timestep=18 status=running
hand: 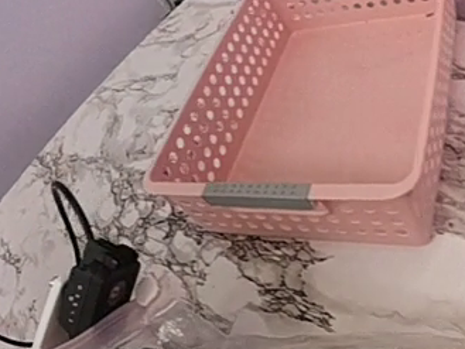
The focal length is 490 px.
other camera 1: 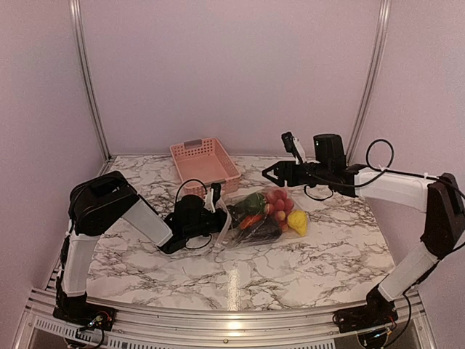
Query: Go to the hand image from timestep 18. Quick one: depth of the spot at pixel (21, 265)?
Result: 54.7cm, roughly.
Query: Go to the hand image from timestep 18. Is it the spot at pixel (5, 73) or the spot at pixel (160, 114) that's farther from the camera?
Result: Farther: the spot at pixel (5, 73)
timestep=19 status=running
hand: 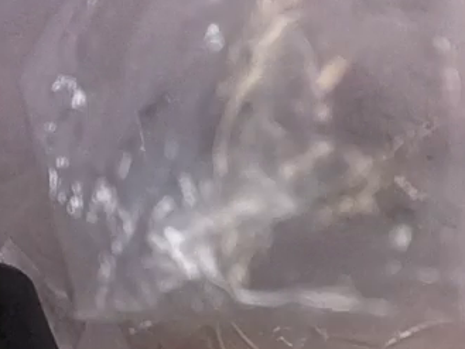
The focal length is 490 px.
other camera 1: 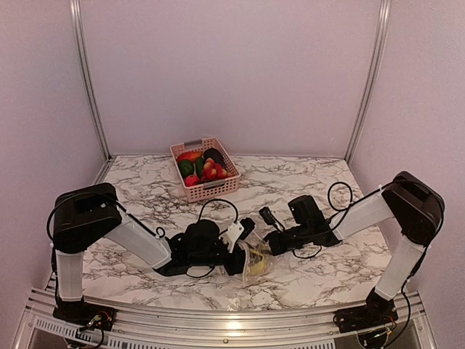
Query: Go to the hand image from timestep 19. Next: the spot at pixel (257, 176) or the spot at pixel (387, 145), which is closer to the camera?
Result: It's the spot at pixel (387, 145).
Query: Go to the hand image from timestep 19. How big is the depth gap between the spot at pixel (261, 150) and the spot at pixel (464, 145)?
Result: Around 3.8cm deeper.
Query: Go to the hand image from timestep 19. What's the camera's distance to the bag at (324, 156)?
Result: 12.1cm, roughly.
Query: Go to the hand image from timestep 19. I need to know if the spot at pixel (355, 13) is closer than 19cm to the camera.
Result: yes
